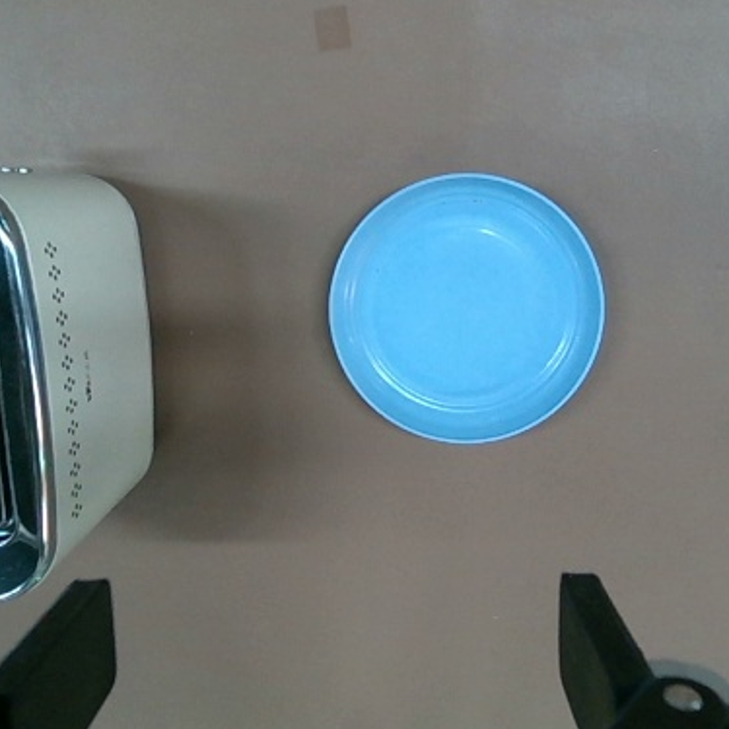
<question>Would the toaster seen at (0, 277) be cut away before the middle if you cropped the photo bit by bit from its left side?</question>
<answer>yes</answer>
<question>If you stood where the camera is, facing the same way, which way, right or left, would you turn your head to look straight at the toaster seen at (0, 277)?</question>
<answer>left</answer>
